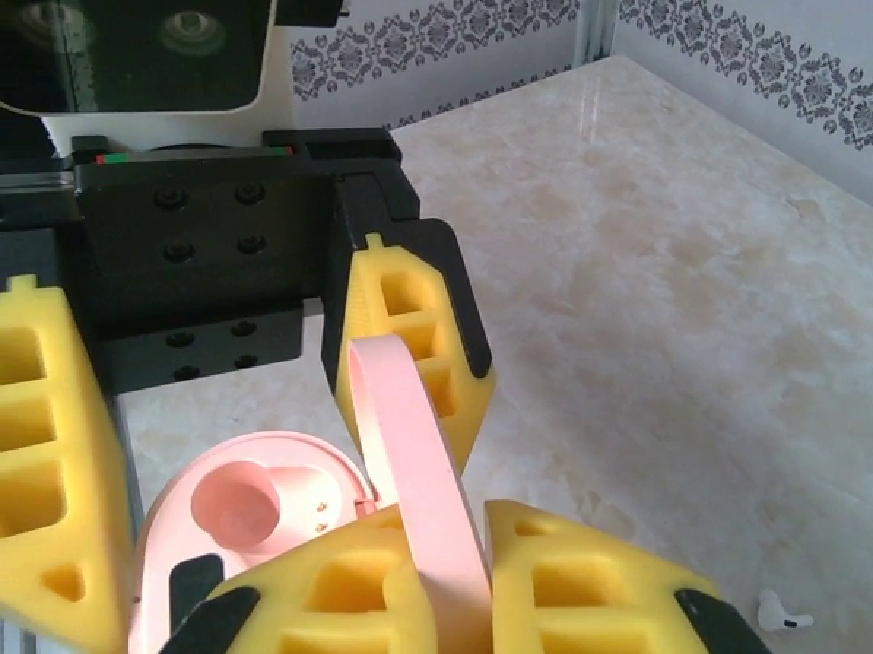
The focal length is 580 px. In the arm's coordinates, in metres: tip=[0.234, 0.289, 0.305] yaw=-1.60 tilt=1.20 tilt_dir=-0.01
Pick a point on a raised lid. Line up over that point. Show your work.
Raised lid: pixel (409, 450)
Where the gripper would land: (471, 526)
Gap right in the image: about -0.007 m
Gap up in the image: about 0.000 m
Image right, in the arm's axes = (cos(yaw), sin(yaw)) = (cos(-1.60), sin(-1.60)) = (-0.029, -1.000)
Image up, in the arm's axes = (-sin(yaw), cos(yaw)) = (1.000, -0.029)
Move = gap right * image right + gap up * image up = -0.007 * (-0.029, -1.000) + 0.000 * (1.000, -0.029) = (0.000, 0.007) m
Target = tip + move = (0.234, 0.289) + (0.000, 0.007) = (0.234, 0.296) m
Distance to move = sqrt(0.000^2 + 0.007^2) = 0.007 m
Lined up before the move (within 0.02 m)? 0.007 < 0.02, so yes
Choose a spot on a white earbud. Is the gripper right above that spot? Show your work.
White earbud: pixel (781, 613)
Where the gripper would land: (471, 526)
Gap right in the image: about 0.168 m
Gap up in the image: about 0.056 m (measured in the arm's xy plane; from this camera angle, the point appears below the landing spot)
Image right, in the arm's axes = (cos(yaw), sin(yaw)) = (cos(-1.60), sin(-1.60)) = (-0.029, -1.000)
Image up, in the arm's axes = (-sin(yaw), cos(yaw)) = (1.000, -0.029)
Move = gap right * image right + gap up * image up = 0.168 * (-0.029, -1.000) + 0.056 * (1.000, -0.029) = (0.051, -0.170) m
Target = tip + move = (0.234, 0.289) + (0.051, -0.170) = (0.285, 0.119) m
Distance to move = sqrt(0.051^2 + (-0.170)^2) = 0.177 m
Lined up (within 0.02 m)? 0.177 >= 0.02, so no
